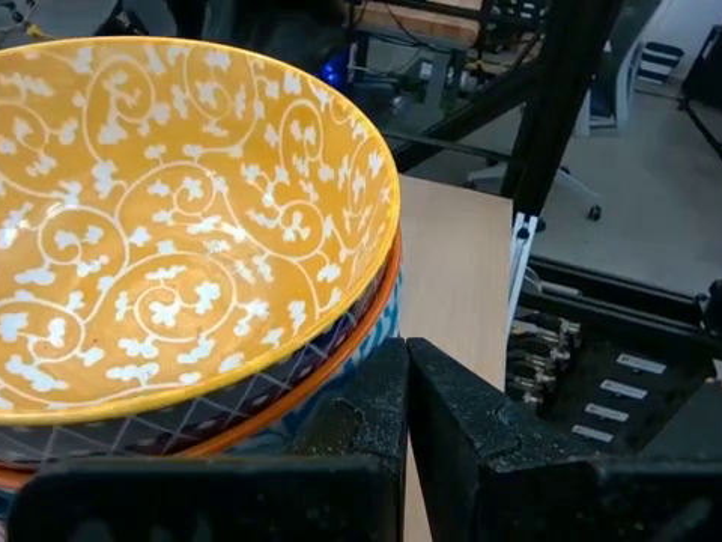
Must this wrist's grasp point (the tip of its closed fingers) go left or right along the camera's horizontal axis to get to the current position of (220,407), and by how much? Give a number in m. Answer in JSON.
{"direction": "left", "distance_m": 0.035}

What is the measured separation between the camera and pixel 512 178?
16.16 inches

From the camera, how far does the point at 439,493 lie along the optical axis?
0.08 metres

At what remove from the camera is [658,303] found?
49.3 cm

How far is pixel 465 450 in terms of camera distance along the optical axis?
64 mm

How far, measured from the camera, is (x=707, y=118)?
3630 millimetres

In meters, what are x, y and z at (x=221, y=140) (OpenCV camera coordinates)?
(-0.048, -0.045, 0.168)

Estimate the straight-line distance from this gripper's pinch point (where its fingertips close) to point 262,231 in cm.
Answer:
8.2

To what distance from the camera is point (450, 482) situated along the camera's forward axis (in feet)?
0.23

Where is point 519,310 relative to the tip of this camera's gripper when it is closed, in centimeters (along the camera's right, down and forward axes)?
(15.7, 2.2, 40.3)

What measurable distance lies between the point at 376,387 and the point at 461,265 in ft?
0.77

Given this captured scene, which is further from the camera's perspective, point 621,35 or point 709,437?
point 621,35

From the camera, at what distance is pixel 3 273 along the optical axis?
148 mm

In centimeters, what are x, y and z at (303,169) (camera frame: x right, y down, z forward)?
(-1.9, -3.3, 16.0)

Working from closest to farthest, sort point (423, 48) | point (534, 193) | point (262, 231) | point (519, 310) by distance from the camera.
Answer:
1. point (262, 231)
2. point (534, 193)
3. point (519, 310)
4. point (423, 48)

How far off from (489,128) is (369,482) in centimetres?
40.9

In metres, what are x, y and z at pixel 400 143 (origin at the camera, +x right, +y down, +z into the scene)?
(0.033, -0.107, 0.412)

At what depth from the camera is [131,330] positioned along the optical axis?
0.16 metres

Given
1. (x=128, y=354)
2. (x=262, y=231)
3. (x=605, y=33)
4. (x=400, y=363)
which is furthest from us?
(x=605, y=33)

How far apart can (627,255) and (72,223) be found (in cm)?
220.4

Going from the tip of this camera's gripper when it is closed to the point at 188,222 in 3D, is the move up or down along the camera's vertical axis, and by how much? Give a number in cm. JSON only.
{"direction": "up", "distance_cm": 3.8}

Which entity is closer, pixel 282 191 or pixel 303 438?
pixel 303 438

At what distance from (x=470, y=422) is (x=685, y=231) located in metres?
2.64

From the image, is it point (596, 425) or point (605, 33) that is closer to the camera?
point (605, 33)

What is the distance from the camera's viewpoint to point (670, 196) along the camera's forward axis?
2.53 m

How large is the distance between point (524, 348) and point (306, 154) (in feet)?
1.47

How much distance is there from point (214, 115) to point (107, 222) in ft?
0.17
